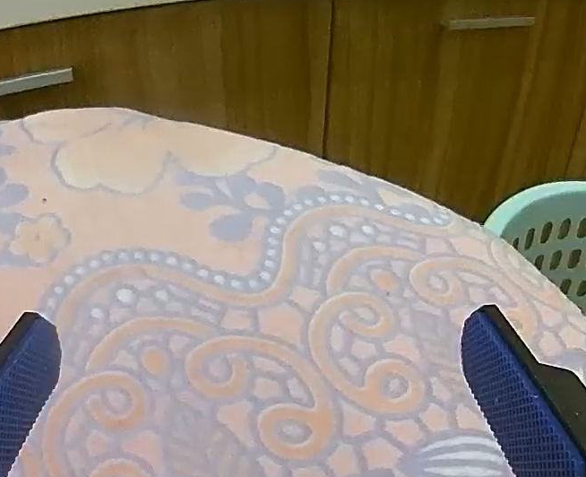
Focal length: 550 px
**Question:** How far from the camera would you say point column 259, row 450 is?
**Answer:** 6.7 inches

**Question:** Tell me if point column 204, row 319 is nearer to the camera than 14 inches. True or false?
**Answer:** True

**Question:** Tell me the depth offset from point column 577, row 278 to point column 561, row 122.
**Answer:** 10.4 inches

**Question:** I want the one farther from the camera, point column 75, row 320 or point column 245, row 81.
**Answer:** Point column 245, row 81

